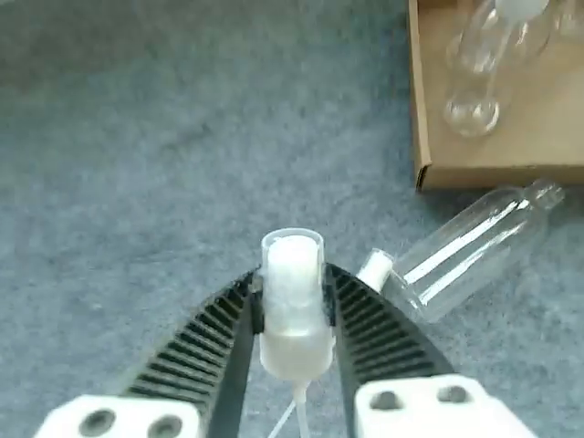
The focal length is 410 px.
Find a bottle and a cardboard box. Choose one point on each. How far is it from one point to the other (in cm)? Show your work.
Bottle: pixel (447, 266), depth ≈ 26.5 cm
Cardboard box: pixel (536, 141), depth ≈ 28.0 cm
Gap in the image plane ≈ 10.5 cm
Depth gap = 28.0 - 26.5 = 1.5 cm
Straight-line distance = √(gap in the image plane² + depth gap²) = √(10.5² + 1.5²) = 10.6 cm
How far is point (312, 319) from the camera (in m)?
0.13
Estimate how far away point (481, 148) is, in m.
0.29
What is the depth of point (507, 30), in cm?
20.4
